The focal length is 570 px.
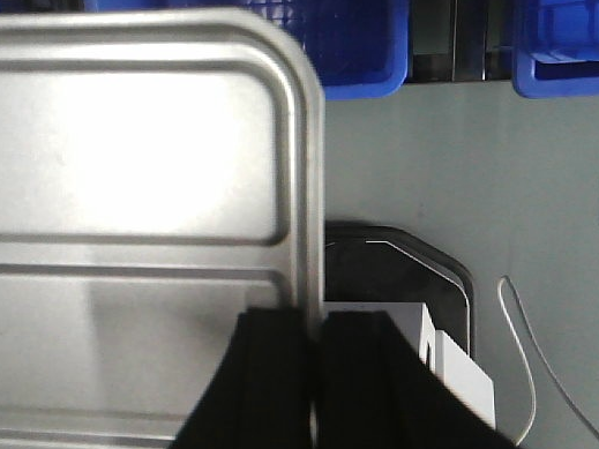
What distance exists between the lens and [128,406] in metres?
0.16

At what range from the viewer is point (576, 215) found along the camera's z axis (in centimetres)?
91.2

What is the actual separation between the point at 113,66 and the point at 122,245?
4.3 centimetres

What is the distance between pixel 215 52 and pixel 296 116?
22mm

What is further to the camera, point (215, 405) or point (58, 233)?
point (58, 233)

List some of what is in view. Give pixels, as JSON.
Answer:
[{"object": "white box", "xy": [458, 366]}]

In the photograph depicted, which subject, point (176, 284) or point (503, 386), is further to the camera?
point (503, 386)

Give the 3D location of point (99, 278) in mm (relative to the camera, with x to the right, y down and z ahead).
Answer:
(-51, 14, 147)

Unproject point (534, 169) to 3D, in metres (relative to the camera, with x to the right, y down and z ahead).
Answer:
(0.376, -0.089, 0.904)

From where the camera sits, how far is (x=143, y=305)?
14.8 centimetres

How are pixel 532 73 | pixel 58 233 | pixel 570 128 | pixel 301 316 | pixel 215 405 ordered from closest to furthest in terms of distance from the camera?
pixel 215 405 → pixel 301 316 → pixel 58 233 → pixel 532 73 → pixel 570 128

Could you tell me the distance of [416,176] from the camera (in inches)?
36.59

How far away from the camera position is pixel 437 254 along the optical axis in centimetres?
90.9

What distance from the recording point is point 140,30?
121 mm

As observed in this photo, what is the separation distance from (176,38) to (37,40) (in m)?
0.03

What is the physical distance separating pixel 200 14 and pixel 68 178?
0.05m

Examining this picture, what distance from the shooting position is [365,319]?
11.3 cm

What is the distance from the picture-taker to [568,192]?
904 mm
